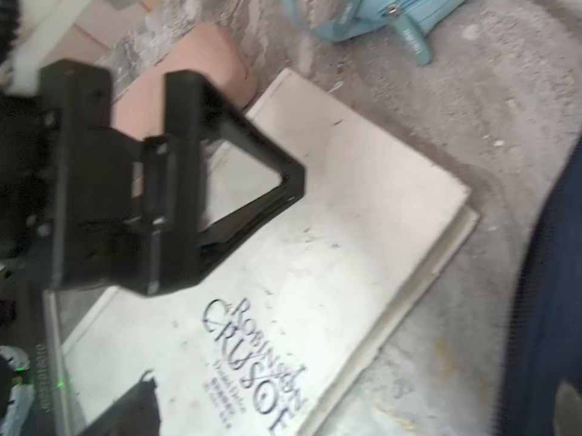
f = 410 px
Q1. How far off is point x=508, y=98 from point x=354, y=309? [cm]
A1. 12.8 centimeters

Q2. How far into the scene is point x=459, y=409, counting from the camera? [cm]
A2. 16.9 centimeters

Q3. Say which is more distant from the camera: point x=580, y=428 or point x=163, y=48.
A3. Point x=163, y=48

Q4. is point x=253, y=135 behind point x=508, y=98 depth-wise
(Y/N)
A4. N

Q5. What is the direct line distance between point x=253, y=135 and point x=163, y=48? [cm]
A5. 25.5 centimeters

